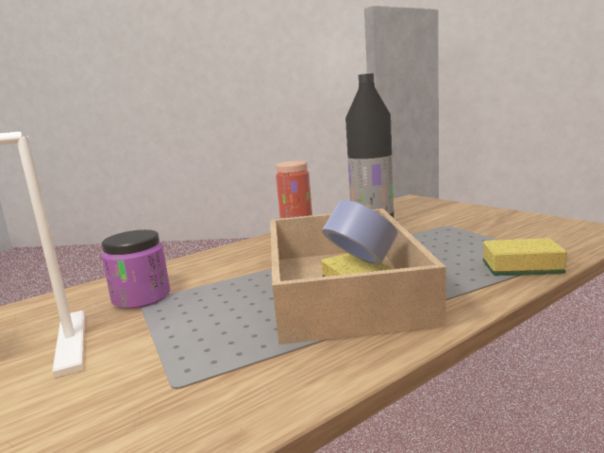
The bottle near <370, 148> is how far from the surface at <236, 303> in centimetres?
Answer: 40 cm
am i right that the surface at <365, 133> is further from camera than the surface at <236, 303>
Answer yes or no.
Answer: yes
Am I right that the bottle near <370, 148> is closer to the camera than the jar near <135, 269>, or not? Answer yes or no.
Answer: no
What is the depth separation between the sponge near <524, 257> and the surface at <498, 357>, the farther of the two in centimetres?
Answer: 114 cm
